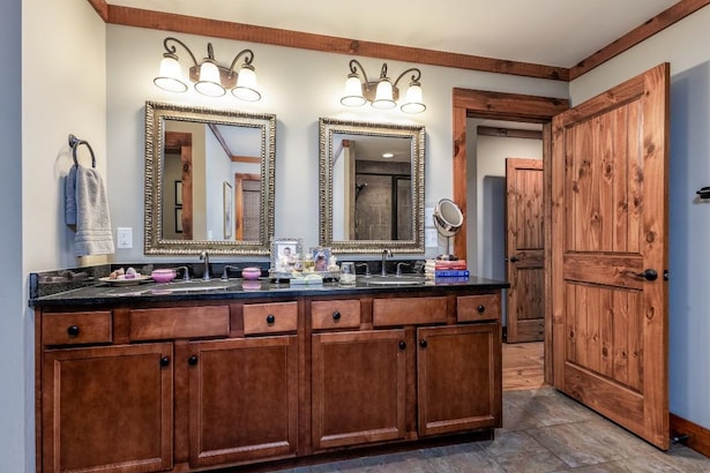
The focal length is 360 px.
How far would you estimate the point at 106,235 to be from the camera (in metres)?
1.80

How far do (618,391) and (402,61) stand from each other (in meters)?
2.51

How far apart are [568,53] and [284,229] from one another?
93.0 inches

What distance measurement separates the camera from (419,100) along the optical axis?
2.37m

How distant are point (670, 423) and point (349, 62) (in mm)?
2937

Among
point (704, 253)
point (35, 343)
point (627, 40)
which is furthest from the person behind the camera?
point (627, 40)

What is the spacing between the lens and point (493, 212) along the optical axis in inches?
157

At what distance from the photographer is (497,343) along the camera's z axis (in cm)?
194

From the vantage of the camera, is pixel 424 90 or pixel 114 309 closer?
pixel 114 309

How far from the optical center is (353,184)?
2.37m

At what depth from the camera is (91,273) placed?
6.09 ft

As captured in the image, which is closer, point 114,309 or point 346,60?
point 114,309

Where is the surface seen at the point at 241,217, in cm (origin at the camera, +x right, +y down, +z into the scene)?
(-70, -12, 222)

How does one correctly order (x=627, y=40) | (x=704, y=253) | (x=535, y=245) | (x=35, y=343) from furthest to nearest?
(x=535, y=245), (x=627, y=40), (x=704, y=253), (x=35, y=343)

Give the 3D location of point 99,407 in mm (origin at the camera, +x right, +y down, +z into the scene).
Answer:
(-1065, 715, 1474)

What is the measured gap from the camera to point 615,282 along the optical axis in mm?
2194

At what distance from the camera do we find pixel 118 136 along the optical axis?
2057 mm

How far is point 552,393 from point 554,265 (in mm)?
947

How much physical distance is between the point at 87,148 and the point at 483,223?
3.53 meters

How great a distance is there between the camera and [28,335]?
1.41m

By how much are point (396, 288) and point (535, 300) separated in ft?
9.21

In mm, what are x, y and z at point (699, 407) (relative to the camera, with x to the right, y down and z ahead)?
(1853, 924, 1942)

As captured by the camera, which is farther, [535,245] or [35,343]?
[535,245]
